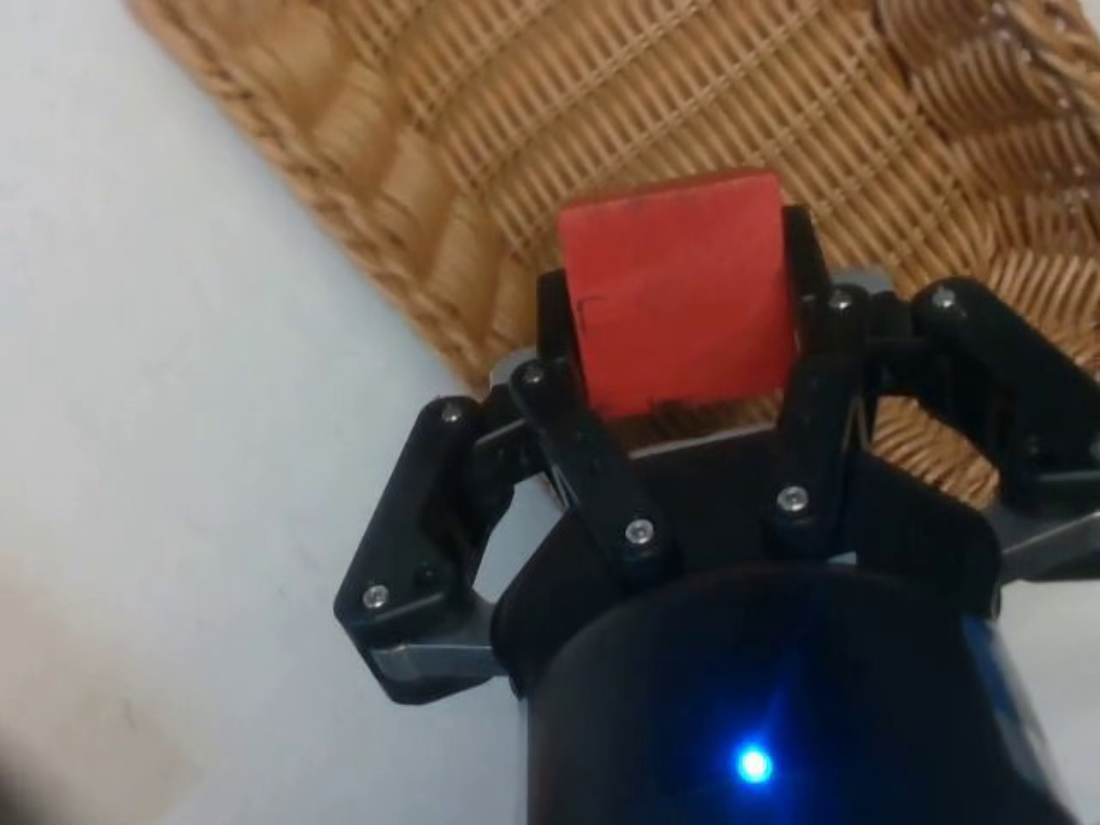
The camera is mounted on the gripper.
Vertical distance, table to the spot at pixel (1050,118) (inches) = 2
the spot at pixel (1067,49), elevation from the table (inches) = 2
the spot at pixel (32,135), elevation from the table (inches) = 0
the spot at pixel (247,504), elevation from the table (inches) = 0
